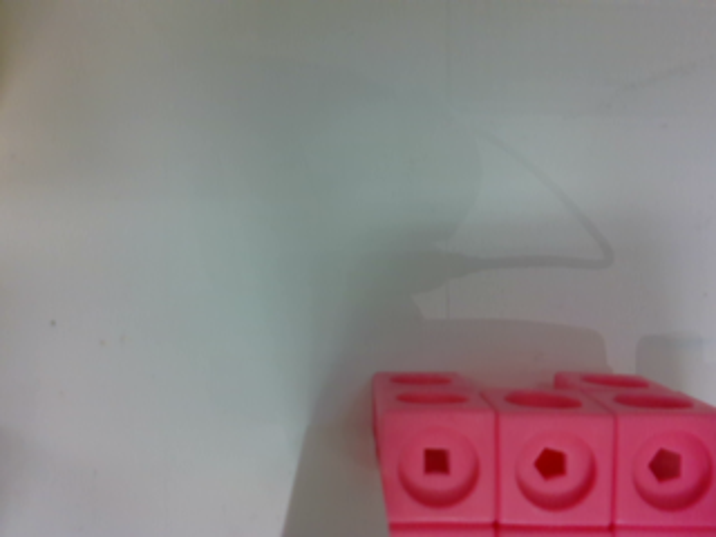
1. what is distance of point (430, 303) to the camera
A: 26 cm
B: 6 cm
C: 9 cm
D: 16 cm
D
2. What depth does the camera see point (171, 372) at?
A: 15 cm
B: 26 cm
A
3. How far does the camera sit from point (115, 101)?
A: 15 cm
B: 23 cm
A
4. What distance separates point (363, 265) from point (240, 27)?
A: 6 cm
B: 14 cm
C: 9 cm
A
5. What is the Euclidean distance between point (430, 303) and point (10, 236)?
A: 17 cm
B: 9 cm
B
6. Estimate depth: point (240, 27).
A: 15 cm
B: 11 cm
A
